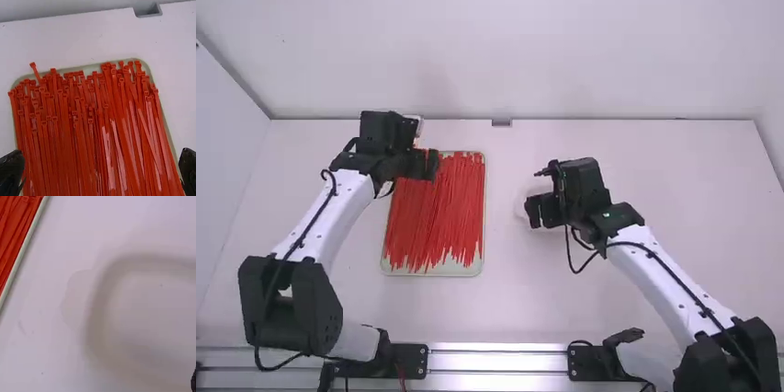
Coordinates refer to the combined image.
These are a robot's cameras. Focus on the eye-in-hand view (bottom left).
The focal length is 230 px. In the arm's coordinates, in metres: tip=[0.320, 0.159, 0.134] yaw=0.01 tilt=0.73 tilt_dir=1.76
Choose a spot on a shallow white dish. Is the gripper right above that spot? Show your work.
Shallow white dish: pixel (170, 319)
Spot straight below the gripper: (110, 362)
Offset right in the image ~ 0.068 m
Offset up in the image ~ 0.045 m
Image right, in the arm's axes = (cos(yaw), sin(yaw)) = (cos(0.01), sin(0.01)) = (1.000, 0.010)
Image up, in the arm's axes = (-sin(yaw), cos(yaw)) = (-0.010, 1.000)
Move = offset right * image right + offset up * image up = 0.068 * (1.000, 0.010) + 0.045 * (-0.010, 1.000) = (0.068, 0.046) m
Target = tip + move = (0.320, 0.159) + (0.068, 0.046) = (0.388, 0.205) m
Distance to move = sqrt(0.068**2 + 0.046**2) = 0.082 m
Lined up (within 0.02 m)? 0.082 >= 0.02, so no
